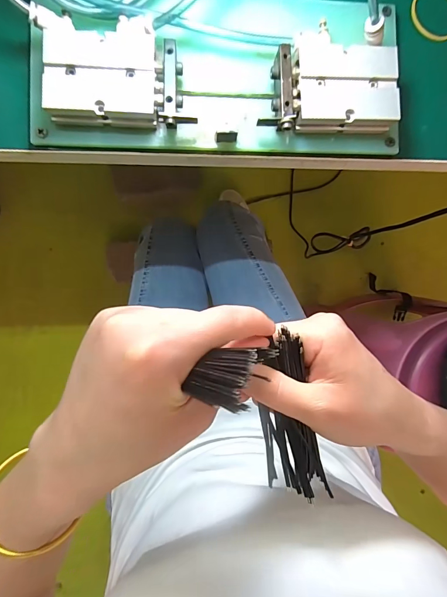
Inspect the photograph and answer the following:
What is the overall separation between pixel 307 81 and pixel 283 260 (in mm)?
766

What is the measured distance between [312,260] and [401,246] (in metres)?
0.294

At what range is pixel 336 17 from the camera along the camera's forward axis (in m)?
0.246

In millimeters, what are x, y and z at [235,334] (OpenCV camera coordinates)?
(6, 16, 147)

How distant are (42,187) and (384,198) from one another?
93.6cm

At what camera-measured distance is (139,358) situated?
0.412 feet

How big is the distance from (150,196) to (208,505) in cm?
85.6

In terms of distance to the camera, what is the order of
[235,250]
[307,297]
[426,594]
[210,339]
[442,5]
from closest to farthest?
[210,339] < [426,594] < [442,5] < [235,250] < [307,297]

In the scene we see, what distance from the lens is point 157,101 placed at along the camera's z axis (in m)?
0.228

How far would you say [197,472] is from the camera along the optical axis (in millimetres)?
315

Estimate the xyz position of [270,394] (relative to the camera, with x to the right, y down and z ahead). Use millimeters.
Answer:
(24, 50, 171)

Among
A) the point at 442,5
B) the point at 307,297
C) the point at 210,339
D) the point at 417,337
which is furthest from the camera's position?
the point at 307,297

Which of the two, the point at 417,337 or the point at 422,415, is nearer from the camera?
the point at 422,415

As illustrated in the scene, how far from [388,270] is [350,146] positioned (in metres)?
0.901

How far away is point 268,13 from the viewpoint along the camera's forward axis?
247 mm

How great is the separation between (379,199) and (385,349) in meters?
0.455

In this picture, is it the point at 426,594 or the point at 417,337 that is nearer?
the point at 426,594

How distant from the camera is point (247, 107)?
0.253 meters

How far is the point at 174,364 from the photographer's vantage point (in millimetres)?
131

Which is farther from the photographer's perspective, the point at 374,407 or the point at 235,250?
the point at 235,250

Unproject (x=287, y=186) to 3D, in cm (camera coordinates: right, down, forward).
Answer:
(19.7, -34.2, 100.3)

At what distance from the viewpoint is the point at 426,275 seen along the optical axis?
1073 mm

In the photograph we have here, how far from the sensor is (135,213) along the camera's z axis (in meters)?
0.984
